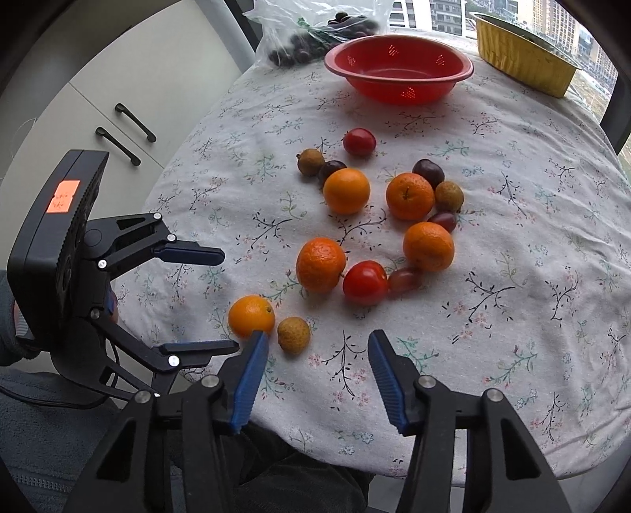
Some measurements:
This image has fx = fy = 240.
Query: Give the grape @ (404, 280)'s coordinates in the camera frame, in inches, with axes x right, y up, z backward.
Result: [2.5, -0.2, -6.5]
